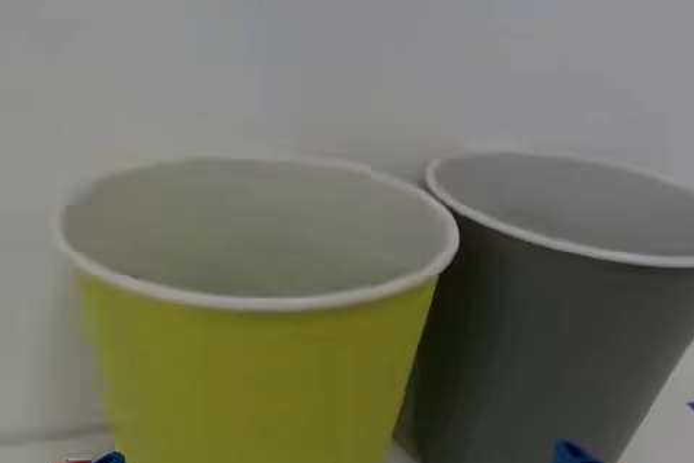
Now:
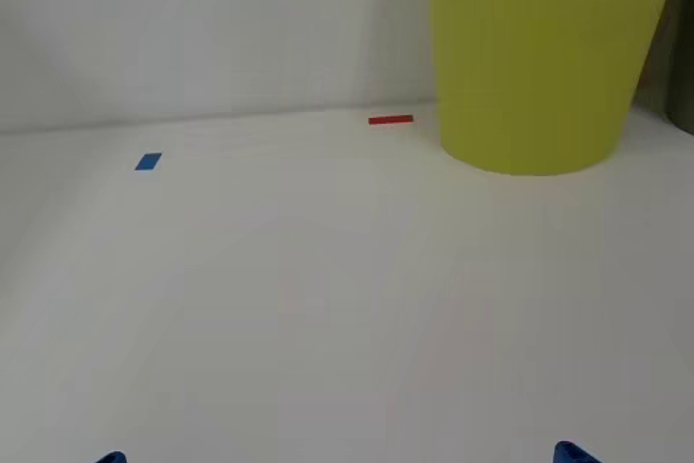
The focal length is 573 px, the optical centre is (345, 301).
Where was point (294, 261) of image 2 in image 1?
out of view
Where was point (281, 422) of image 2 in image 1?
out of view
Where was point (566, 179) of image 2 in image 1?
out of view
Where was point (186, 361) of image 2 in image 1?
out of view
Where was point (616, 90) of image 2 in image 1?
out of view
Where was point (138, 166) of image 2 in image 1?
out of view
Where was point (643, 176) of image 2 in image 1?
out of view
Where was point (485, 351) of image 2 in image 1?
out of view
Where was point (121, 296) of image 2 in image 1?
out of view
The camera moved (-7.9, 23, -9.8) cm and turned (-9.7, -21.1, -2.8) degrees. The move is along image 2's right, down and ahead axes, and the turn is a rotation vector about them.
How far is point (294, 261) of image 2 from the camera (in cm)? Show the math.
Same point in image 1: out of view, so can't triangulate
Depth by eye ≈ 39.4 cm
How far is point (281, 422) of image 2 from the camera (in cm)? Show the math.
Same point in image 1: out of view, so can't triangulate
Depth by eye ≈ 27.6 cm
